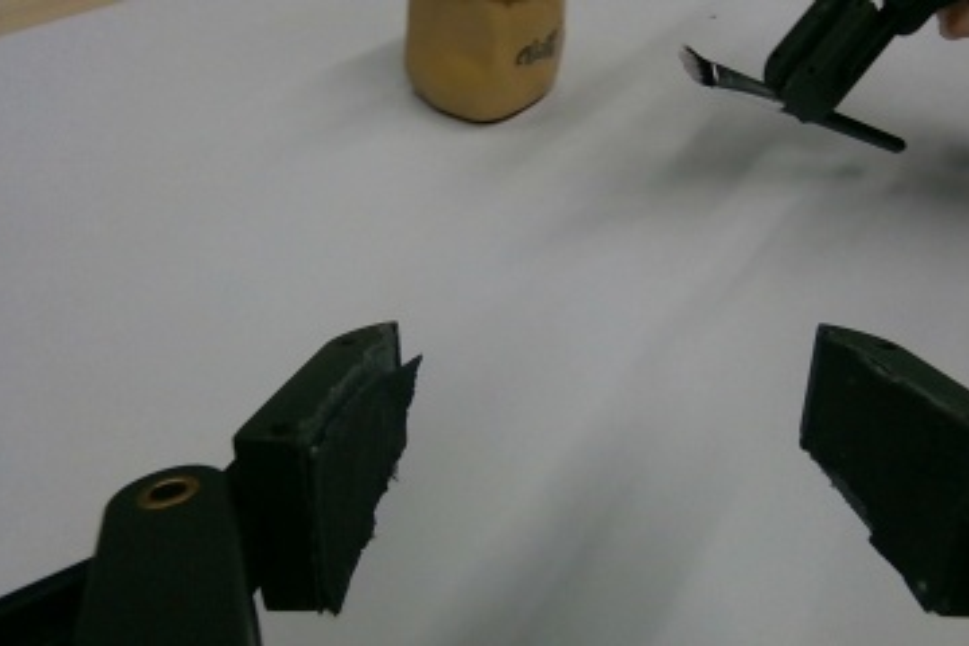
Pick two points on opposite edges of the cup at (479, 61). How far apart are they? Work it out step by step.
Physical size ≈ 7.7 cm
Edges: (405, 61), (558, 61)
Apparent size = 558 - 405 = 153 px
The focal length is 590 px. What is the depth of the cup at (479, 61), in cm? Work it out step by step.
Distance from the camera = focal length * physical size / apparent size = 590 * 7.7 / 153 = 29.7 cm
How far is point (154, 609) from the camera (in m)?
0.049
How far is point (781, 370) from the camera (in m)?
0.224
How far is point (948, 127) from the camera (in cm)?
34.9
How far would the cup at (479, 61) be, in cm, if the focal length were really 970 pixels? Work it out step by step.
Distance from the camera = focal length * physical size / apparent size = 970 * 7.7 / 153 = 48.8 cm
